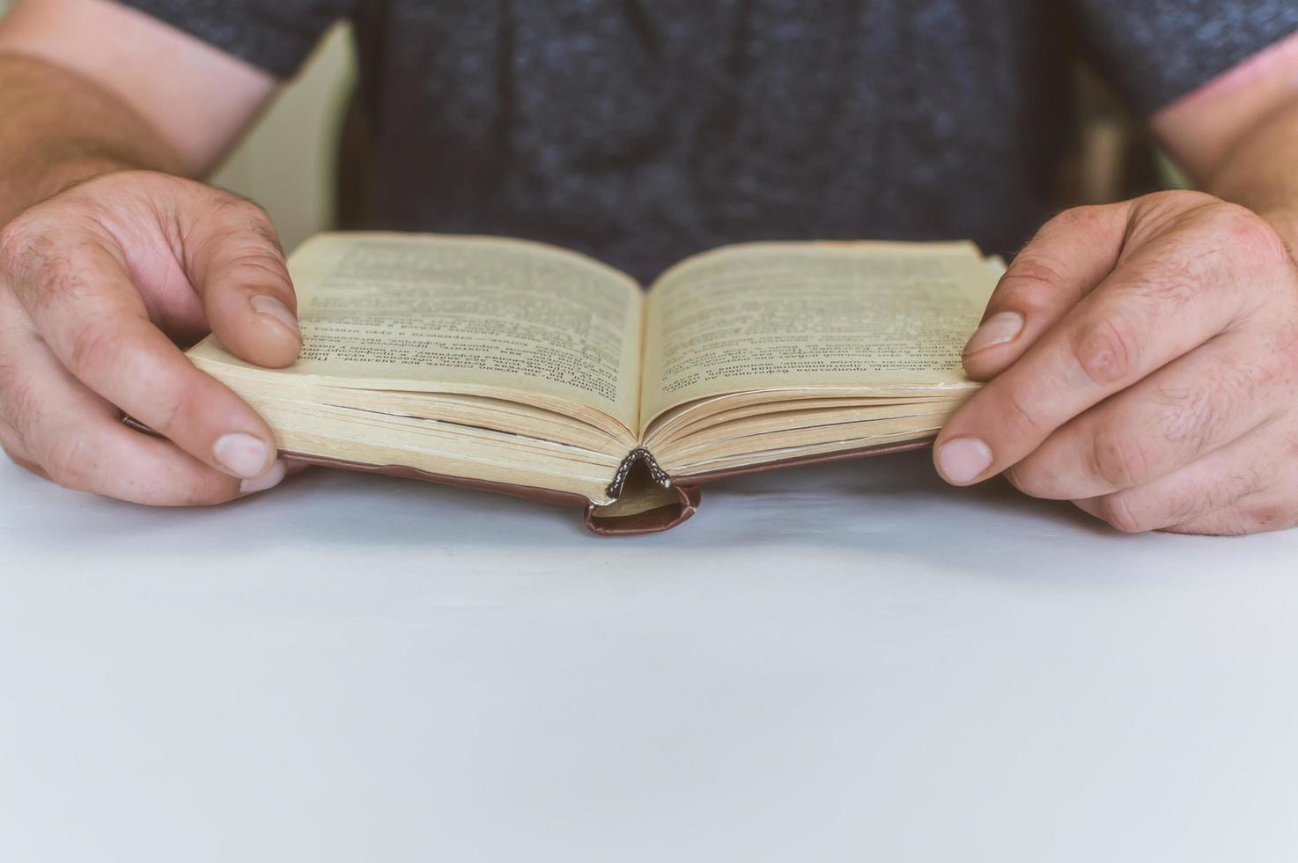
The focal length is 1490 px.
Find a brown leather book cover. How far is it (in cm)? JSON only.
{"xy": [577, 501], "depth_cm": 36.4}
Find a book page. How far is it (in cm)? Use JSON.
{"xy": [468, 320], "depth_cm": 39.9}
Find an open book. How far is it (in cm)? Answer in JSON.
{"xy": [611, 364], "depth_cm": 39.6}
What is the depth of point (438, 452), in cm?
36.3
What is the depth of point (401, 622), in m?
0.331
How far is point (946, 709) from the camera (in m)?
0.304
